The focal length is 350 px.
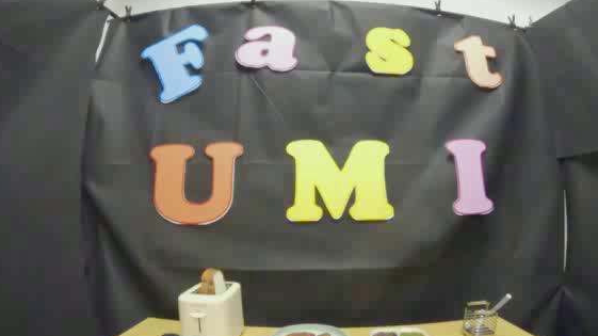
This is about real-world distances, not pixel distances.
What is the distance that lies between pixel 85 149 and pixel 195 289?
71.3cm

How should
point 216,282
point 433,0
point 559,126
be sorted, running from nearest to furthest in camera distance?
1. point 216,282
2. point 559,126
3. point 433,0

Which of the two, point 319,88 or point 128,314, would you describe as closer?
point 128,314

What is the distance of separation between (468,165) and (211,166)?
0.901m

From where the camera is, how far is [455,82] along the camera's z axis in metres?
1.262

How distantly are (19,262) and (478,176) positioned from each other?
1.549 metres

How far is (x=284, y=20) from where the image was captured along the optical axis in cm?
133.0

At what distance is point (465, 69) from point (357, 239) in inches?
36.40

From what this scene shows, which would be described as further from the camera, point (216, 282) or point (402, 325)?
point (402, 325)

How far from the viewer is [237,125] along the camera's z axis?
119.0 cm

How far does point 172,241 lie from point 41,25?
101.2 cm

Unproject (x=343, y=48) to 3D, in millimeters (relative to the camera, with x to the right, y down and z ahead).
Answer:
(173, -542, 1292)

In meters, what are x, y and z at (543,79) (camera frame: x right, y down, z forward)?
(1.105, -0.521, 1.274)

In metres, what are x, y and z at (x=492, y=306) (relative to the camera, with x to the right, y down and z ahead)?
(0.707, 0.543, 1.028)

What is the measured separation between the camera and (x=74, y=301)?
897mm

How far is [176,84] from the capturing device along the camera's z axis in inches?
48.58

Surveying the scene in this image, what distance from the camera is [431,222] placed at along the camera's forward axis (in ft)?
3.616

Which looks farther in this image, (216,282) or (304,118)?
(304,118)

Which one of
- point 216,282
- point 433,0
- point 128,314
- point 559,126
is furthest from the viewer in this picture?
point 433,0

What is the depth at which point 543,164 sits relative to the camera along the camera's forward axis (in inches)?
45.86

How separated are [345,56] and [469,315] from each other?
1.096 meters

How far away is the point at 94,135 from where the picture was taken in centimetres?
110.8

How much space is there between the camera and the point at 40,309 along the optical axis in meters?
0.764
